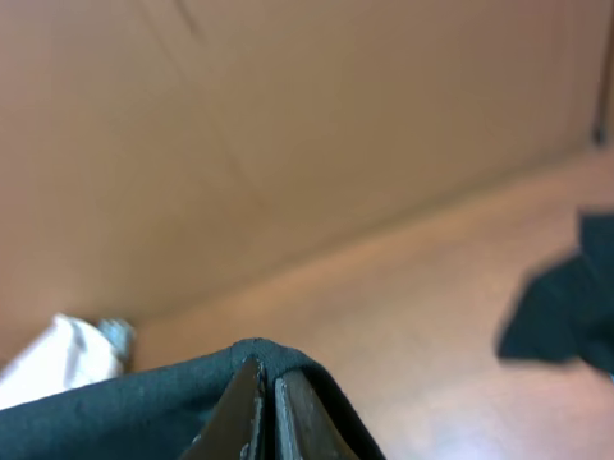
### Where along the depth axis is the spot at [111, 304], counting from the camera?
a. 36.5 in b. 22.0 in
a.

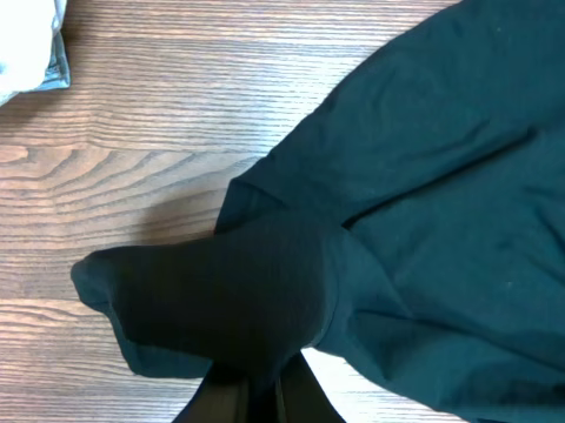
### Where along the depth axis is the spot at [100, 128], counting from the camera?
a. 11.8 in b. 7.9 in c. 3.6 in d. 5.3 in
a.

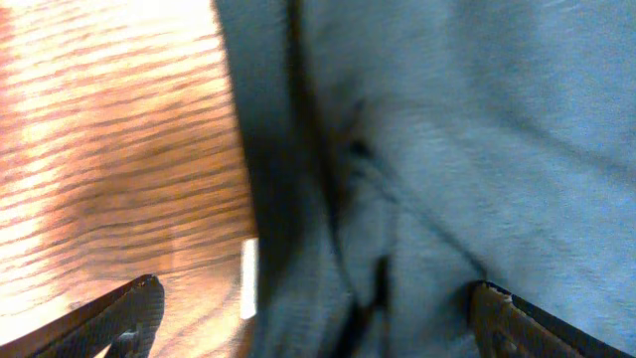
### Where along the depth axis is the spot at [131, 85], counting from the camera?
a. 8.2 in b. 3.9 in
b.

